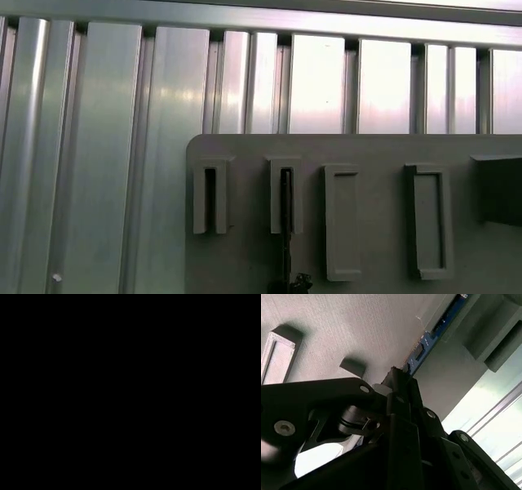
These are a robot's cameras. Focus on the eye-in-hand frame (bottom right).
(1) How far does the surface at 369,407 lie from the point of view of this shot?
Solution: Estimated at 11.4 cm.
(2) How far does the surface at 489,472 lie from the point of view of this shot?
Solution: Estimated at 10.5 cm.
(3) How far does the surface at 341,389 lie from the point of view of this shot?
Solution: Estimated at 10.7 cm.
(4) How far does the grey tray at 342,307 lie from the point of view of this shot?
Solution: Estimated at 14.8 cm.
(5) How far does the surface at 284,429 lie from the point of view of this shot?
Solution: Estimated at 7.4 cm.
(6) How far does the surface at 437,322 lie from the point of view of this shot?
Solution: Estimated at 13.3 cm.
